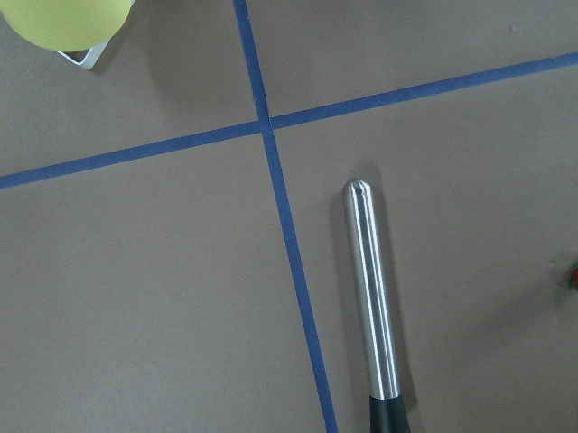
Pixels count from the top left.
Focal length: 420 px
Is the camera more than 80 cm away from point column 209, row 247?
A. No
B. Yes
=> A
